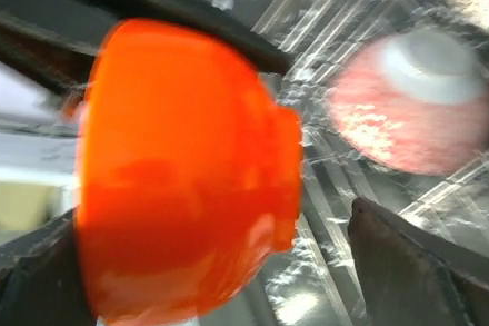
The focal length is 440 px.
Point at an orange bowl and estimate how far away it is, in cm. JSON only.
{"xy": [182, 176], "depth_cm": 11.3}
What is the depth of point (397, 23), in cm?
42.2
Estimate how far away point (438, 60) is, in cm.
27.4
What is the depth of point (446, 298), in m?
0.078
